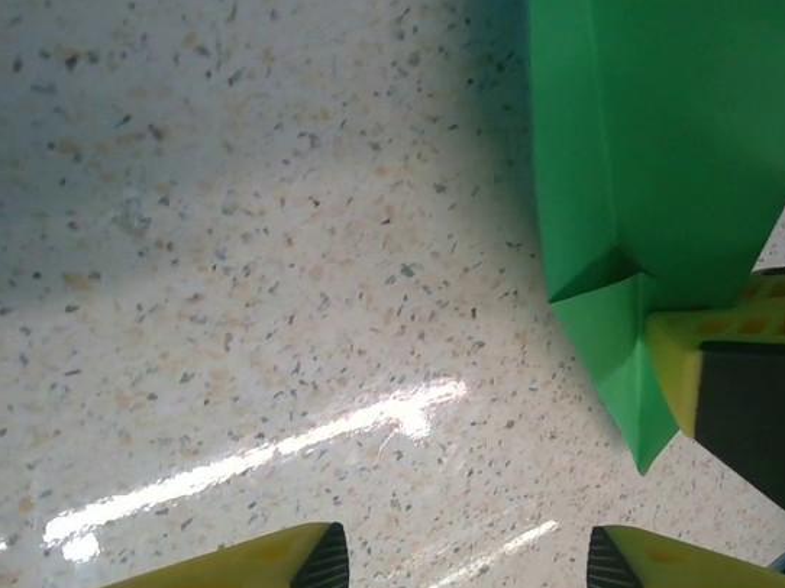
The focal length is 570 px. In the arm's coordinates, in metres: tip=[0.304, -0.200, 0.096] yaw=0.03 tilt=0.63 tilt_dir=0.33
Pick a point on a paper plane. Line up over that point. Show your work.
Paper plane: pixel (677, 142)
Going straight down, the gripper lands at: (297, 392)
Gap right in the image ≈ 0.095 m
Gap up in the image ≈ 0.068 m
Image right, in the arm's axes = (cos(yaw), sin(yaw)) = (cos(0.03), sin(0.03)) = (1.000, 0.030)
Image up, in the arm's axes = (-sin(yaw), cos(yaw)) = (-0.030, 1.000)
Move = gap right * image right + gap up * image up = 0.095 * (1.000, 0.030) + 0.068 * (-0.030, 1.000) = (0.093, 0.071) m
Target = tip + move = (0.304, -0.200) + (0.093, 0.071) = (0.397, -0.129) m
Distance to move = sqrt(0.093^2 + 0.071^2) = 0.117 m
Lined up before the move (within 0.02 m)? 0.117 >= 0.02, so no
